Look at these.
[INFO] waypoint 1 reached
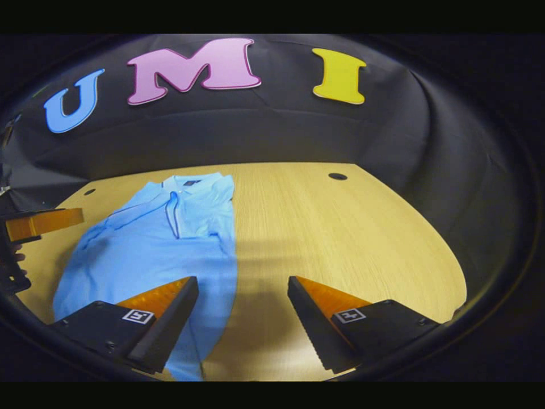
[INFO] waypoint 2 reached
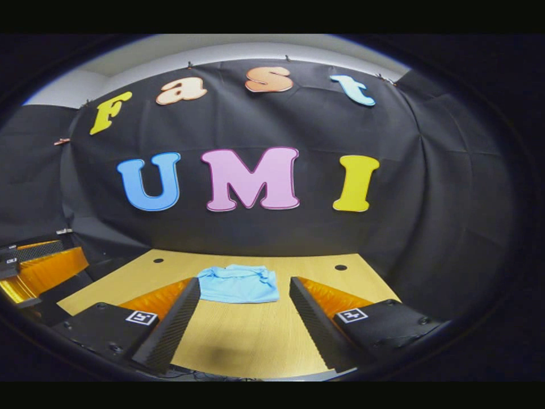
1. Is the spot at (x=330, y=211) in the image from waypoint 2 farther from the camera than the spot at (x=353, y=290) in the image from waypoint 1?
yes
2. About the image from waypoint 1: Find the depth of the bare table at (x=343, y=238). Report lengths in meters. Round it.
0.27
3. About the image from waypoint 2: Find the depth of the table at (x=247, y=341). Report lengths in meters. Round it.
0.28
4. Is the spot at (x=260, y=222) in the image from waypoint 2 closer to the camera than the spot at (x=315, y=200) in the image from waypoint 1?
no
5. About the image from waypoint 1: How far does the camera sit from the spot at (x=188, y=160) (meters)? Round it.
0.53
